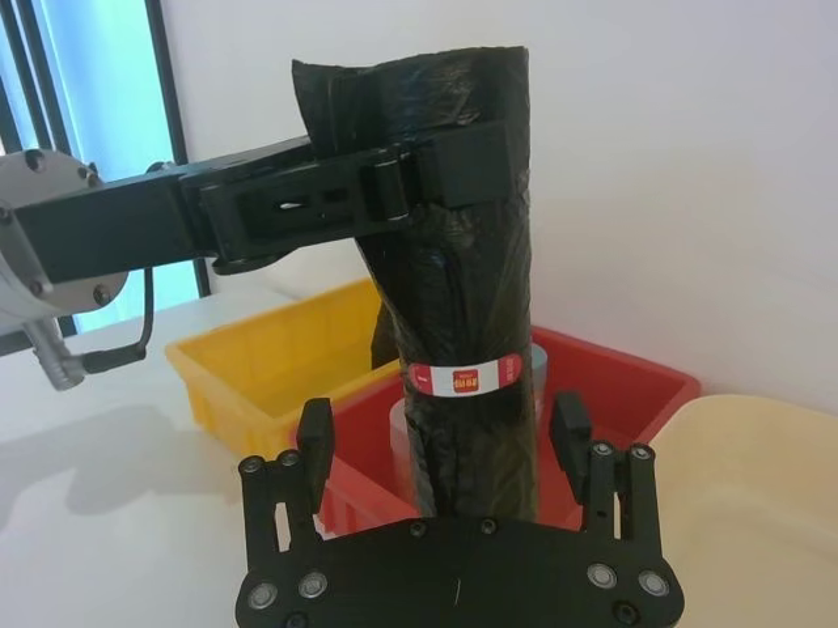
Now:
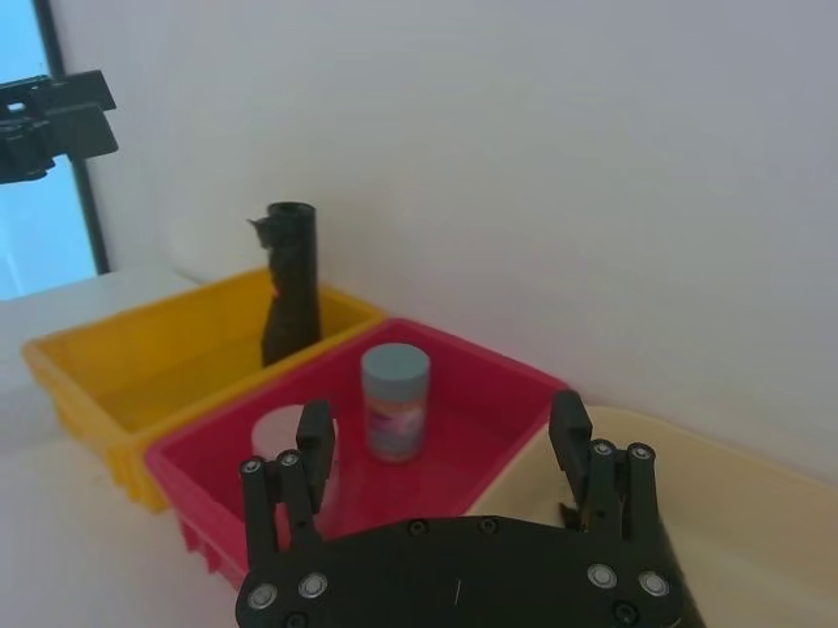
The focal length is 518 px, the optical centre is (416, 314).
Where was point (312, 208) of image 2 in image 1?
hidden
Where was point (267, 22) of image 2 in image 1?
[376, 48]
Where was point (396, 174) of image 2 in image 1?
hidden
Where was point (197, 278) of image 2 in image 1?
[293, 294]
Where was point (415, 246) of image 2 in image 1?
hidden
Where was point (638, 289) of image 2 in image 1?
[770, 273]
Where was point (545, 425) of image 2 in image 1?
[673, 416]
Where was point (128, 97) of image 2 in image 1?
[237, 131]
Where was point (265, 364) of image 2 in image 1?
[374, 366]
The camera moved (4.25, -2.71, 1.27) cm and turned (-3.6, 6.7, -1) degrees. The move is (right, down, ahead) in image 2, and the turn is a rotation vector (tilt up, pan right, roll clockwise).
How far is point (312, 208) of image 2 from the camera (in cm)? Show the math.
Same point in image 1: hidden, so can't triangulate
Depth: about 43.4 cm
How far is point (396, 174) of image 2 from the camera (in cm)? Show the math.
Same point in image 1: hidden, so can't triangulate
Depth: about 42.2 cm
